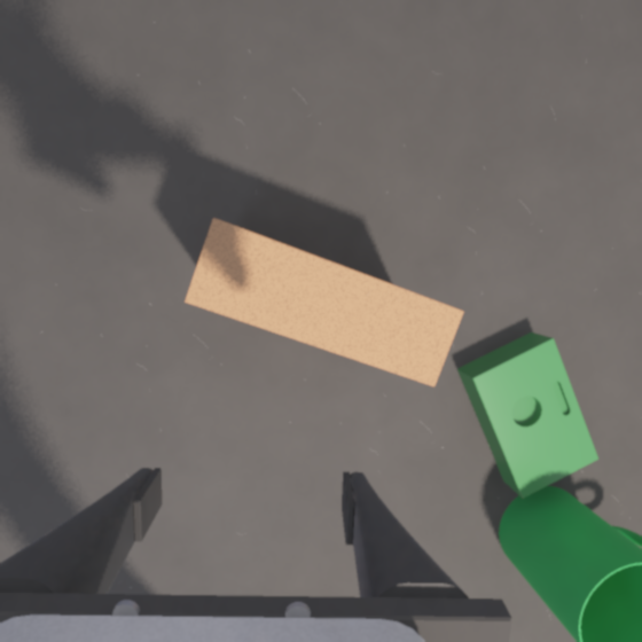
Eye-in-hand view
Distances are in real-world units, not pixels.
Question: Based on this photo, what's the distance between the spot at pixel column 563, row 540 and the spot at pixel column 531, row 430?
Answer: around 10 centimetres

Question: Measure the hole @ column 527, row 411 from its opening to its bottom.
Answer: around 1 centimetre

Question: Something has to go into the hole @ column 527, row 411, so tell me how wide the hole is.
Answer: around 3 centimetres

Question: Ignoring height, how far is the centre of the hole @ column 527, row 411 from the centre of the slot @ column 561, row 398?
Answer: around 4 centimetres

